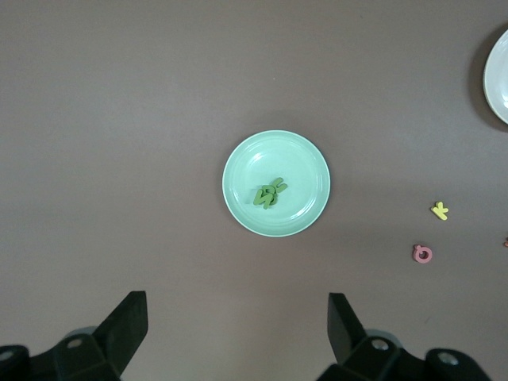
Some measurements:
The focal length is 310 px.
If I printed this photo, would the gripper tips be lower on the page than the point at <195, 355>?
No.

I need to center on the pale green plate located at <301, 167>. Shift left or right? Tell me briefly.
It's right for the pale green plate located at <301, 167>.

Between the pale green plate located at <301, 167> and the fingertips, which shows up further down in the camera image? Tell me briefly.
In the camera image, the fingertips appear further down.

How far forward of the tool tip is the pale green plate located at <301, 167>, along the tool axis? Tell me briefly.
Still 431 mm.

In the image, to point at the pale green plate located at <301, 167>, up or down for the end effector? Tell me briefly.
Up from the camera's view.

